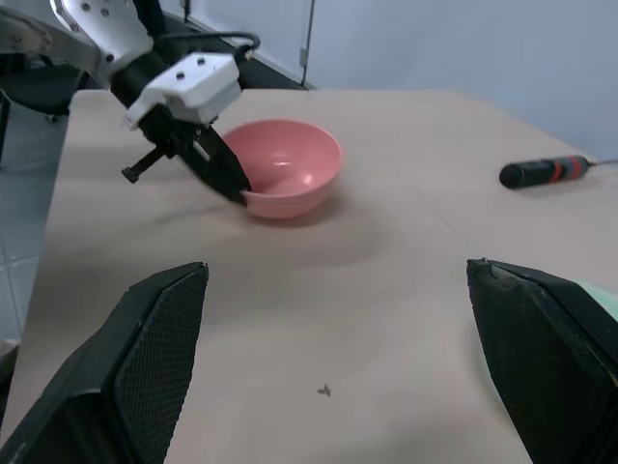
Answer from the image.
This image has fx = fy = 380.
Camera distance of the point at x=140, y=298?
About 2.9 inches.
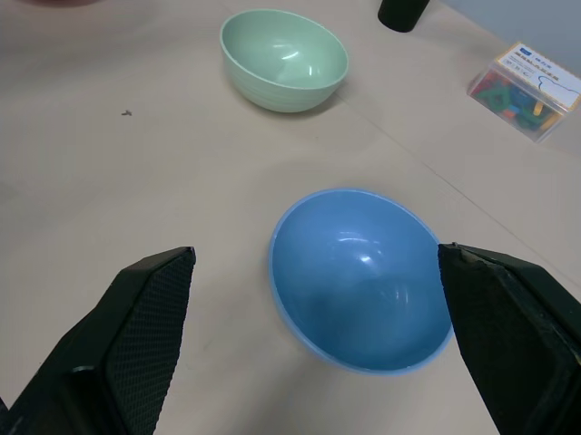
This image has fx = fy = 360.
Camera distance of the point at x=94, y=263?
About 10.0 inches.
